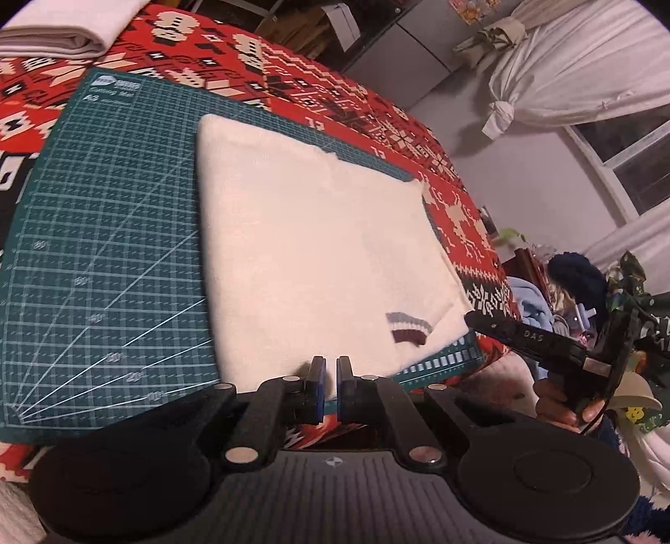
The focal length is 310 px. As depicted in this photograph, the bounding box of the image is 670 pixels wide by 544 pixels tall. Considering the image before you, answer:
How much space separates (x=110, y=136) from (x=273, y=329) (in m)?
0.185

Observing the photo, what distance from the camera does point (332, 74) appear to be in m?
0.473

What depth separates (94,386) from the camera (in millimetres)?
111

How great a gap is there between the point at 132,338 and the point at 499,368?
432 mm

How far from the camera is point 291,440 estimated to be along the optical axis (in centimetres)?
17.0

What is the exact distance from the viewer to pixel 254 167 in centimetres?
20.1

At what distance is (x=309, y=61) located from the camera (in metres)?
0.443

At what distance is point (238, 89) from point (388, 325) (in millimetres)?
293

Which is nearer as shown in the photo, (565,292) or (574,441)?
(574,441)

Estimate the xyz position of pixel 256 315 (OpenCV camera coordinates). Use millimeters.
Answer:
(-41, 12, 160)

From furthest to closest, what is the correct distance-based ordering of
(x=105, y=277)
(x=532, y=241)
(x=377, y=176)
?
1. (x=532, y=241)
2. (x=377, y=176)
3. (x=105, y=277)

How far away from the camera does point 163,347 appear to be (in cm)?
14.4

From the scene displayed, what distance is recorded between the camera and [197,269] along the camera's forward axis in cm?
17.5

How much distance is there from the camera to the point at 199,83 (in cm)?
24.6

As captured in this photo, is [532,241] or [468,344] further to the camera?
[532,241]

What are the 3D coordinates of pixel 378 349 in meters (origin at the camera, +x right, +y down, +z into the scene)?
(0.030, 0.040, 0.213)

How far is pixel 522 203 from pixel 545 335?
1.264 meters

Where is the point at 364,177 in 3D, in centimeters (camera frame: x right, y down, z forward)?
(3.2, -12.2, 31.6)

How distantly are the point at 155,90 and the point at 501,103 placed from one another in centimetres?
151.9

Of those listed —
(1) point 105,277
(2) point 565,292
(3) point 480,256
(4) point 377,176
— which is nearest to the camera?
(1) point 105,277

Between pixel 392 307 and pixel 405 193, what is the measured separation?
0.169 m

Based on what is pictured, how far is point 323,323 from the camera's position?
0.618ft

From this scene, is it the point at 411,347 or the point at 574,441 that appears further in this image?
the point at 411,347
